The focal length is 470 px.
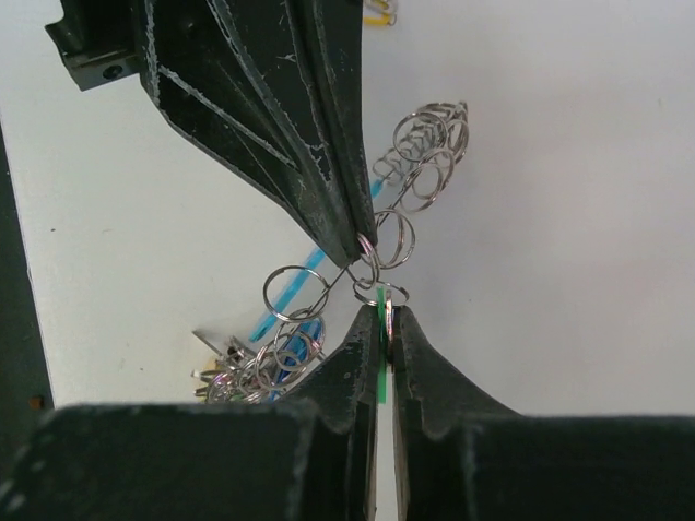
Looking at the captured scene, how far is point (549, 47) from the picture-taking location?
39.9cm

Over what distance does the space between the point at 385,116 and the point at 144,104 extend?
0.520 feet

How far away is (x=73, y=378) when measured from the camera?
26.9cm

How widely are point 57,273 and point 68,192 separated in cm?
4.6

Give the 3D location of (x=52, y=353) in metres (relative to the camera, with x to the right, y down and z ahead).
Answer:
(-0.158, 0.050, 0.268)

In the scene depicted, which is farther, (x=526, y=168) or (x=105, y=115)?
(x=526, y=168)

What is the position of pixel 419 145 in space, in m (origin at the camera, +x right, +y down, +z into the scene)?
(0.054, -0.085, 0.345)

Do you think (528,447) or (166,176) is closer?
(528,447)

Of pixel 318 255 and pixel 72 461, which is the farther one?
pixel 318 255

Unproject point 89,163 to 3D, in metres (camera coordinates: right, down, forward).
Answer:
(-0.149, -0.057, 0.287)

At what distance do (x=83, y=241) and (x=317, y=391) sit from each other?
247mm

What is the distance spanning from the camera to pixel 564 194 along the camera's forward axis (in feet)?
1.25

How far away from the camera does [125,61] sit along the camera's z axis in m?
0.15

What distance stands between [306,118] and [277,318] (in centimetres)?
18.9

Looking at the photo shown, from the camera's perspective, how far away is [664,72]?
435mm

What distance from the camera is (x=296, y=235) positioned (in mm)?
314

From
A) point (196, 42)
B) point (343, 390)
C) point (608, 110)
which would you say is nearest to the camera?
point (343, 390)

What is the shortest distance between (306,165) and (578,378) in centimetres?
32.0

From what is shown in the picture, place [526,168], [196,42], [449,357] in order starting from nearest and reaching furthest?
[196,42]
[449,357]
[526,168]

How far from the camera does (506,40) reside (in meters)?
0.39

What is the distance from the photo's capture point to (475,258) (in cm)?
34.9

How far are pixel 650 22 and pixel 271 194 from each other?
0.48 meters

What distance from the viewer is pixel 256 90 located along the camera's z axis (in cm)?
13.5
